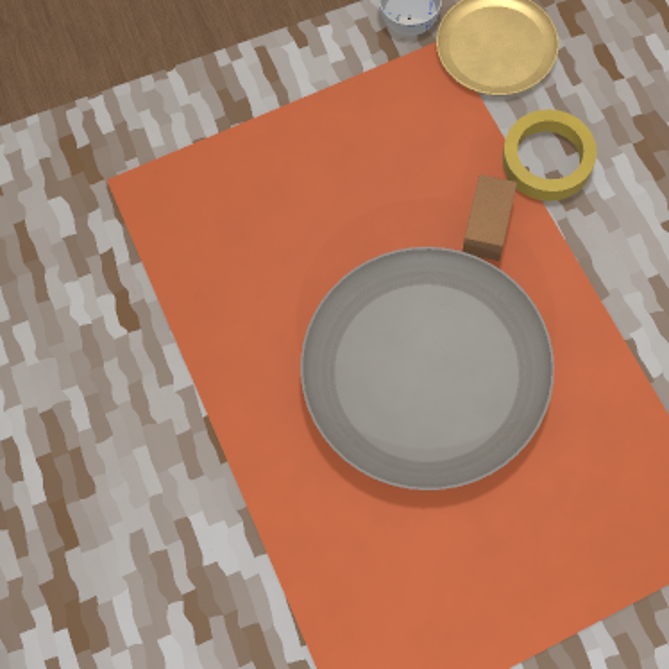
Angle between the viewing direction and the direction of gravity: 19°
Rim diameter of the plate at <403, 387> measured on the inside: 26.1 cm
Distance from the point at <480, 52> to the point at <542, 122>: 13.0 cm
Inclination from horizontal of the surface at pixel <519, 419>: 31°
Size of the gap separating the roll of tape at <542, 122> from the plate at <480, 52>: 3.8 cm
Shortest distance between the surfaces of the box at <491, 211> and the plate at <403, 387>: 1.2 cm
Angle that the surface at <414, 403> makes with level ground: 0°
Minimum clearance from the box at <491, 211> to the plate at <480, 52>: 12.5 cm
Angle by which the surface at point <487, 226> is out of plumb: 90°
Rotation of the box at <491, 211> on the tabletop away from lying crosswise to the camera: 75°
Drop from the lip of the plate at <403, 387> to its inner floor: 2.7 cm
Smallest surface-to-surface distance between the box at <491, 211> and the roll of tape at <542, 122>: 1.3 cm
